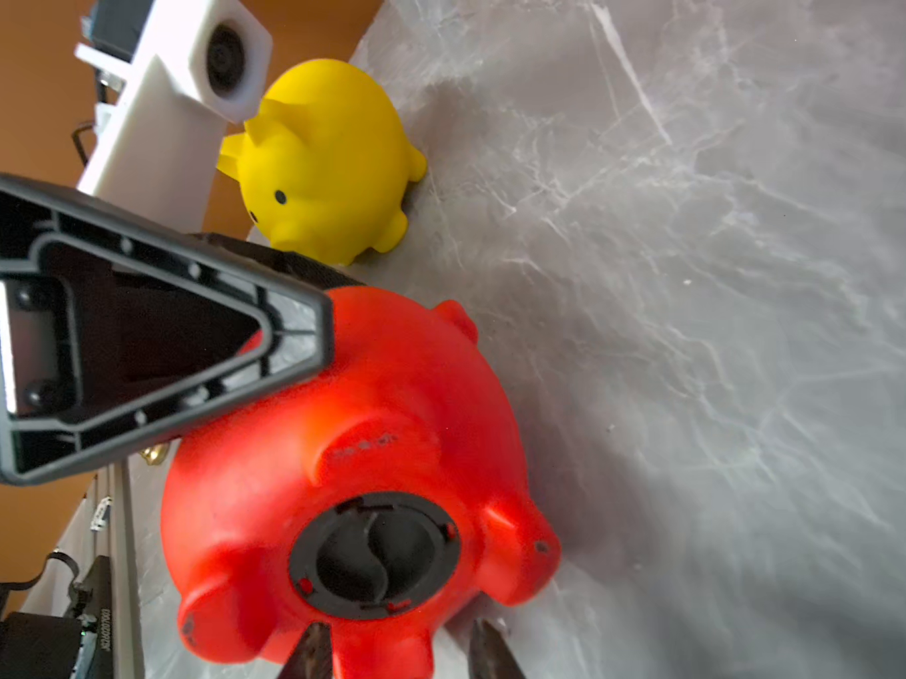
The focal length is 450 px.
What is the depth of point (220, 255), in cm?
9.9
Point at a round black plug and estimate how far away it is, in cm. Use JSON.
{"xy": [373, 556], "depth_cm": 11.2}
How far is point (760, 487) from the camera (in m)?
0.12
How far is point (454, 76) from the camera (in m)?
0.34
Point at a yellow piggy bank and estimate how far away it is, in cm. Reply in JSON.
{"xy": [327, 160], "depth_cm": 24.4}
